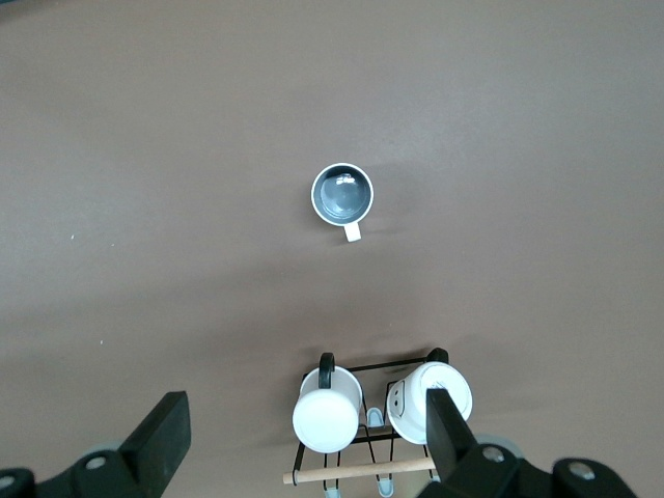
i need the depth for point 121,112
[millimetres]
624 millimeters
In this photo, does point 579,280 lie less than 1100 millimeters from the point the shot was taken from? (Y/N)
Y
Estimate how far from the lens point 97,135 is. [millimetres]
632 millimeters
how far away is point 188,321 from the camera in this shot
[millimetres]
671 millimeters
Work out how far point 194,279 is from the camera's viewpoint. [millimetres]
660 millimeters
